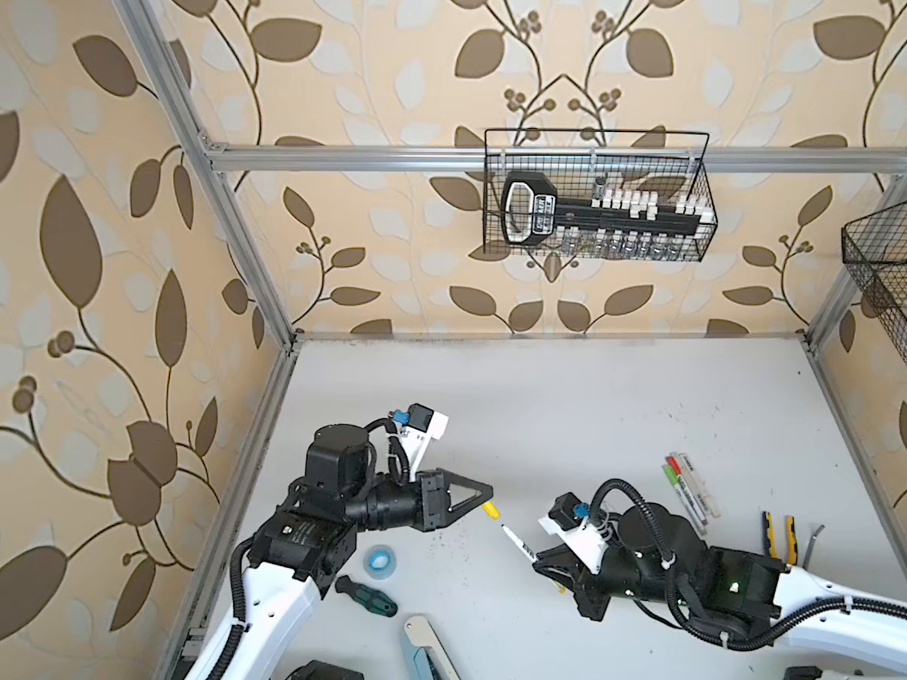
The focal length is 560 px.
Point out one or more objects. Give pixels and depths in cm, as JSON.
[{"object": "green black screwdriver", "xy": [376, 601], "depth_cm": 84.7}, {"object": "blue tape roll", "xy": [379, 561], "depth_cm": 91.1}]
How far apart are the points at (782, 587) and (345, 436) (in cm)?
45.9
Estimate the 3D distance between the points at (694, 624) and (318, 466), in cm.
40.8
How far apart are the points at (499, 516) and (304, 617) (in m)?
0.26
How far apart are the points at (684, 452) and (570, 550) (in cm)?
48.6
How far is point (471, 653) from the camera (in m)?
0.82
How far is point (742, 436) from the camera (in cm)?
106.5
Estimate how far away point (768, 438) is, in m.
1.06
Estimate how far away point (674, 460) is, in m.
1.02
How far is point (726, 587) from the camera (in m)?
0.55
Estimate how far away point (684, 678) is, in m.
0.80
